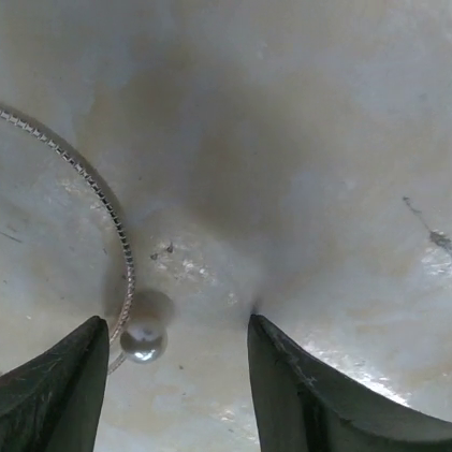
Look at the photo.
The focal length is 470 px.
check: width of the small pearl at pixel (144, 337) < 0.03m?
yes
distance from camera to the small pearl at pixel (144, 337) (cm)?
Close to 15.9cm.
